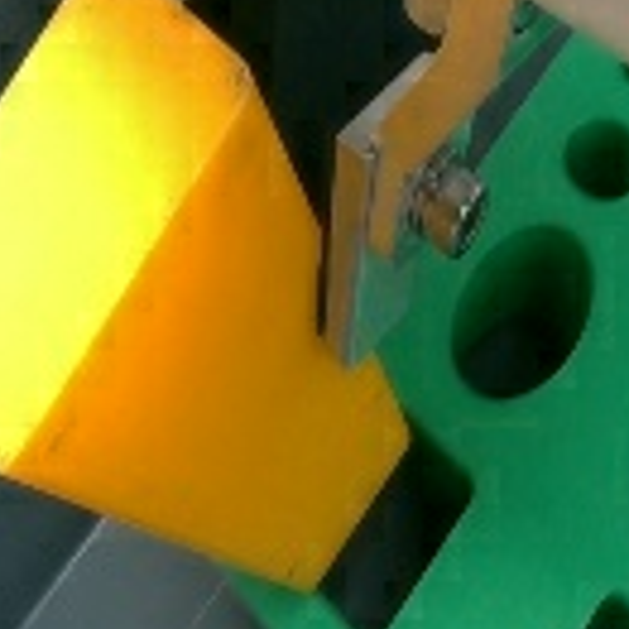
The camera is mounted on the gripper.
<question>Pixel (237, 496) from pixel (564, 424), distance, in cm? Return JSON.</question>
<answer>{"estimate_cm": 12.0}</answer>
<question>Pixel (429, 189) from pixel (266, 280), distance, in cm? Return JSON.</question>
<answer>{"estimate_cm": 3.2}</answer>
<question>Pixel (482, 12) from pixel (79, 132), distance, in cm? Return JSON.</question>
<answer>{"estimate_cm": 6.0}</answer>
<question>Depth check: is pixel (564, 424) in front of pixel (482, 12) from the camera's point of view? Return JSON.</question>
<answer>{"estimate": false}</answer>
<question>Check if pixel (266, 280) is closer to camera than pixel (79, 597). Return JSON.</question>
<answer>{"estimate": true}</answer>
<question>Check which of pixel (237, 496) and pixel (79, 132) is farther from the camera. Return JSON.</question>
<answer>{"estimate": "pixel (237, 496)"}</answer>
